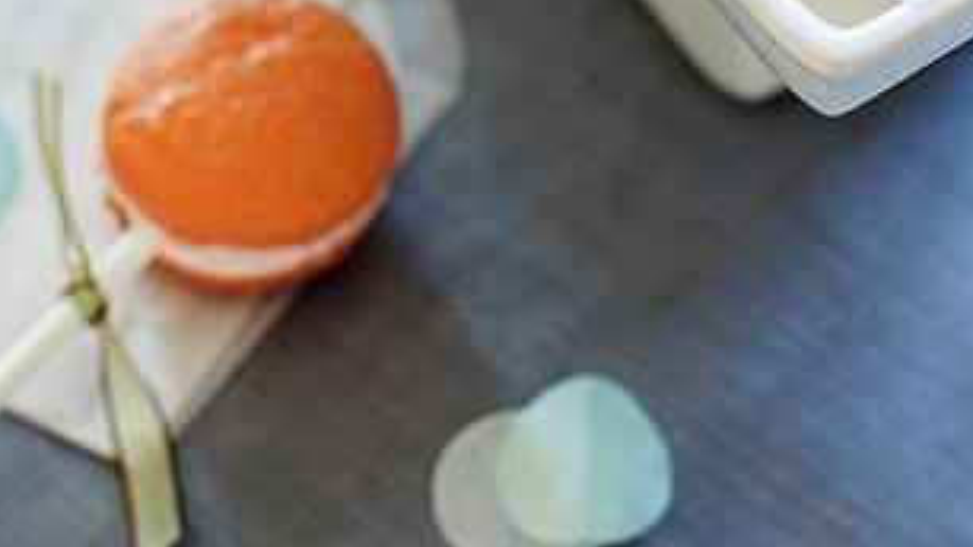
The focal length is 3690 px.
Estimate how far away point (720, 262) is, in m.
0.565
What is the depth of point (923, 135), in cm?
57.5
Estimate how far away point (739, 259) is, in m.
0.565
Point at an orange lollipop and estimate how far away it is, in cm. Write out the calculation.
Location: (252, 138)
Edges: (170, 271), (332, 11)
Size in pixels = √((332 − 170)² + (271 − 11)²) = 306 px
Real size ≈ 4.5 cm
Depth = focal length × real size / size in pixels = 3690 × 4.5 / 306 = 54.3 cm
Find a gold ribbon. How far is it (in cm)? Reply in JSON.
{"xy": [112, 367], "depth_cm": 54.9}
